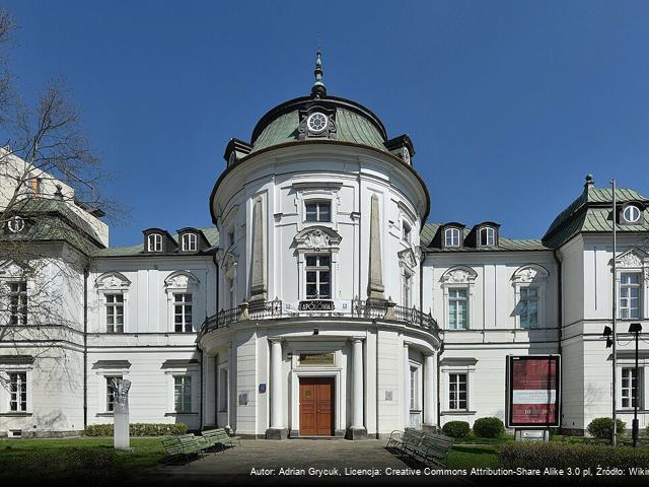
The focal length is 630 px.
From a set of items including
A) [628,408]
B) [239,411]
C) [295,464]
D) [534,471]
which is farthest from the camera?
[628,408]

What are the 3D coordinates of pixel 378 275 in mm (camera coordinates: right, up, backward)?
(2326, -1369, -26882)

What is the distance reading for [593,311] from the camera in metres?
32.6

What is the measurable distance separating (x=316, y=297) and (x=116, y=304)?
15706 millimetres

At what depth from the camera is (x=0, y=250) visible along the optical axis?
22582 millimetres

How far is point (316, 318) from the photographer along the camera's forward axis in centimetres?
2505

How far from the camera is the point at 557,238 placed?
3716 cm

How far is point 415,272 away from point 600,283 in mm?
9756

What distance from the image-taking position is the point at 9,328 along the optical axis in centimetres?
3254

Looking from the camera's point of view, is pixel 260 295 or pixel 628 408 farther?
pixel 628 408

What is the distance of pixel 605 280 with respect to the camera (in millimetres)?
32759

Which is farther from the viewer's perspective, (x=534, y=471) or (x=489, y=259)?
(x=489, y=259)

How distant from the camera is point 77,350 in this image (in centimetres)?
3488

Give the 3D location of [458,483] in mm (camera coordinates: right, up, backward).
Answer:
(2850, -5089, -13308)

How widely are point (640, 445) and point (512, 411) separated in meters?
8.70

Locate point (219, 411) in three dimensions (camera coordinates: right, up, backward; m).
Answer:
(-5.04, -8.06, -30.00)

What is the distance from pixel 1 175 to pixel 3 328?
1473 centimetres

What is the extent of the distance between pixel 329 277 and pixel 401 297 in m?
4.25

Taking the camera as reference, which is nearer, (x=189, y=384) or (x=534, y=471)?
(x=534, y=471)

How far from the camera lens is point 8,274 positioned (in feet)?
110

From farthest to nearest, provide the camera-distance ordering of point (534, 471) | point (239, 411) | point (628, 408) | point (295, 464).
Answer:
1. point (628, 408)
2. point (239, 411)
3. point (295, 464)
4. point (534, 471)

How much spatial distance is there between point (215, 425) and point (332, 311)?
11.0 meters

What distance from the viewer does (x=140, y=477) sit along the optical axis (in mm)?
14533
